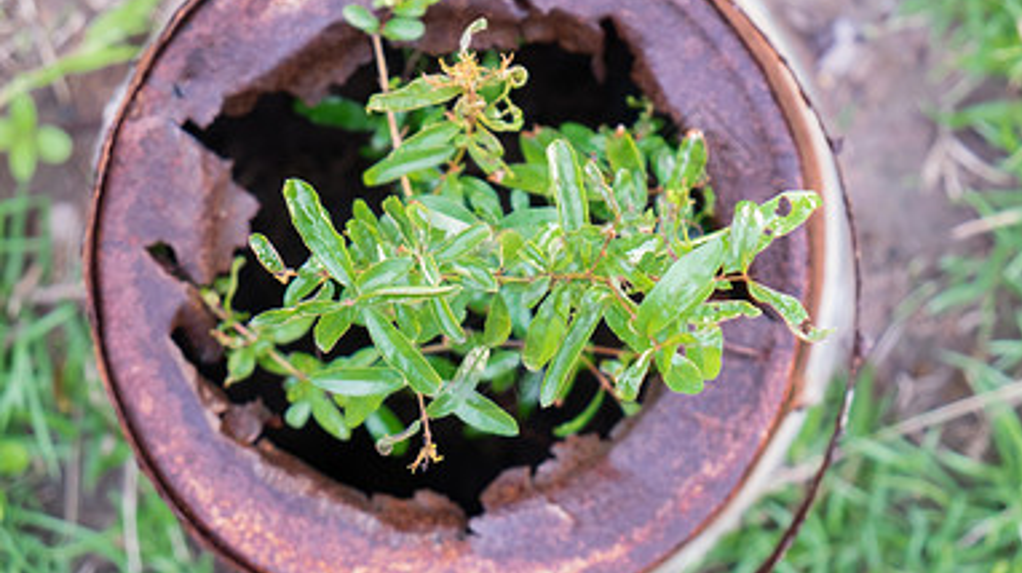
Weighing the rusty metal bucket against the hole in rusty metal at (338, 186) for camera distance, the nearer is the rusty metal bucket.
Looking through the camera, the spot at pixel (359, 175) is about 31.2 inches away.
In the comparison between the spot at pixel (140, 515) and the green leaf at (573, 346), the closer to the camera is the green leaf at (573, 346).
The z-distance from the camera to the plant stem at (389, 113) is 25.9 inches.
The green plant at (501, 258) is at a depth of 22.9 inches.
The estimated depth of the spot at pixel (20, 459) from the camera is 36.4 inches.
The depth at the spot at pixel (180, 250) is 25.6 inches.
